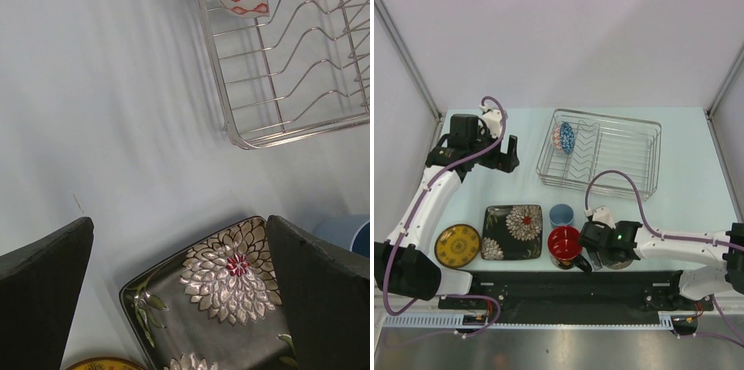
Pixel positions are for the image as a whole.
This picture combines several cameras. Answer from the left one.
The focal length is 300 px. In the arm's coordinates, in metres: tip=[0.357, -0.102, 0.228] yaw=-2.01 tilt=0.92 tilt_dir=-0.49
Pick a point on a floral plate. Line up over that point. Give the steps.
Floral plate: at (234, 308)
Spot straight below the gripper: (168, 209)
Gap right in the picture ≈ 0.079 m
Gap up in the picture ≈ -0.121 m
Picture right, in the arm's axes = (cos(yaw), sin(yaw)) = (cos(-2.01), sin(-2.01)) = (-0.425, -0.905)
Picture up, in the arm's axes = (-sin(yaw), cos(yaw)) = (0.905, -0.425)
Move = gap right · picture right + gap up · picture up = 0.079 · (-0.425, -0.905) + (-0.121) · (0.905, -0.425) = (-0.143, -0.020) m
Goal = tip + move = (0.357, -0.102) + (-0.143, -0.020) = (0.214, -0.122) m
Length of the move = √((-0.143)² + (-0.020)²) = 0.144 m
Lined up before the move (within 0.02 m)? 0.144 ≥ 0.02, so no
